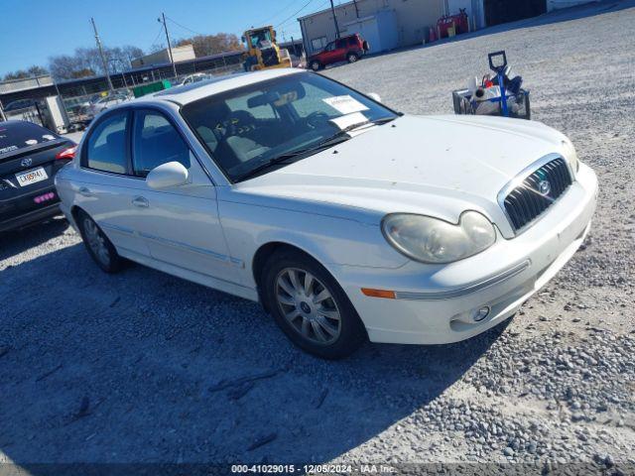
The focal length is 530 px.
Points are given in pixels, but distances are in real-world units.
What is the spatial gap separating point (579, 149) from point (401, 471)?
491 centimetres

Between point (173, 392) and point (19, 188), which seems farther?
point (19, 188)

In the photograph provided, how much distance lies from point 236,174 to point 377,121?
4.31 feet

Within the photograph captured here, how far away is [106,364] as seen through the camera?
143 inches

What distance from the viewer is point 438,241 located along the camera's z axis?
8.26 ft

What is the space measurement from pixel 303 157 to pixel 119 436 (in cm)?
198

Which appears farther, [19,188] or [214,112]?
[19,188]

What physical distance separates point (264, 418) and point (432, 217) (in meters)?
1.36

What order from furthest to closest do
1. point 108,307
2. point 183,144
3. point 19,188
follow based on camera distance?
point 19,188
point 108,307
point 183,144

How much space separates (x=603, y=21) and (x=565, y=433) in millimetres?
26159

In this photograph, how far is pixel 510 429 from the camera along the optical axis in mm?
2383

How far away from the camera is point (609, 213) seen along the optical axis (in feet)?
14.0

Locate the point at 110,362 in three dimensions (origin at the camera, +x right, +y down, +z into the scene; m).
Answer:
(-1.42, 0.86, 3.64)

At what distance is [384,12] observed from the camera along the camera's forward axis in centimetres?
4797

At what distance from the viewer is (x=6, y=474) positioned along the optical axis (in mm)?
2781

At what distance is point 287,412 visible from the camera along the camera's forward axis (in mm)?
2807

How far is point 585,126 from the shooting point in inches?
269

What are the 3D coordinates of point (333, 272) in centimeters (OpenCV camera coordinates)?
(8, 18, 274)

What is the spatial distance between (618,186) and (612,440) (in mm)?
3188

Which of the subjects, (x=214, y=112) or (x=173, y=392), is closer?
(x=173, y=392)

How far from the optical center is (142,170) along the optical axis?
159 inches

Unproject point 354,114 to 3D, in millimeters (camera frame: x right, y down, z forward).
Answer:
(286, -948, 4062)

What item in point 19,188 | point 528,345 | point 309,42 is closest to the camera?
point 528,345
